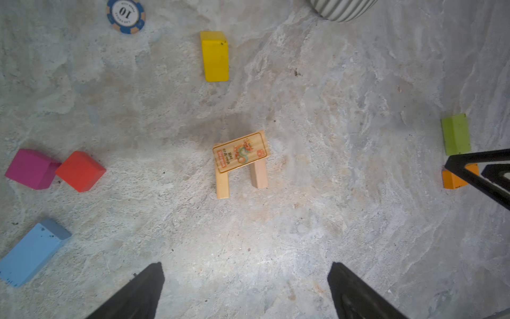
(1) The yellow brick, the wood block tower: which is nearer to the fingertips? Answer in a sentence.
Solution: Between the yellow brick and the wood block tower, my fingertips are closest to the wood block tower.
(2) how should u move the fingers to reach the poker chip (side, height, depth)
(in cm) Answer in a sentence.
Solution: Seen from the gripper's frame, the fingertips reach the poker chip by moving 13.5 centimeters left, 14.5 centimeters up and 20.0 centimeters forward.
